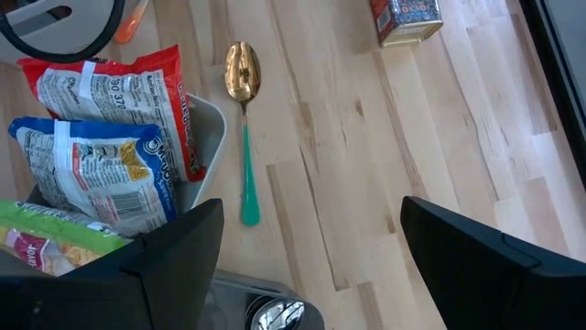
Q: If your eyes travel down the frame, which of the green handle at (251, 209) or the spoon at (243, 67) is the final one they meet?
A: the green handle
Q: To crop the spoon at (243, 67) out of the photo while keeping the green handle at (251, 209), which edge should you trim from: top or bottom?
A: top
